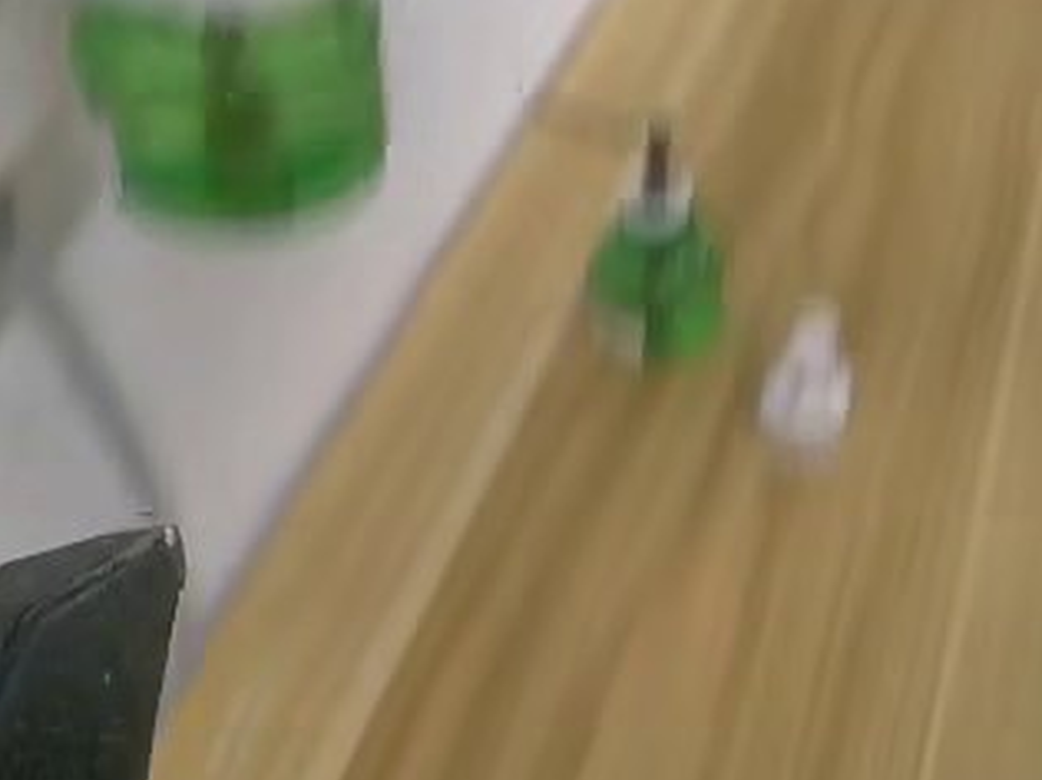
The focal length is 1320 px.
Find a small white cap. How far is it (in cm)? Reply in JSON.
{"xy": [805, 404], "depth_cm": 37.3}
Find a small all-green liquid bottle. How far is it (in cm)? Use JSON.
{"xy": [239, 107], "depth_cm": 16.3}
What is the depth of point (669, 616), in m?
0.352
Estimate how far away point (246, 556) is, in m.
0.379
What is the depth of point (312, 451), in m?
0.403
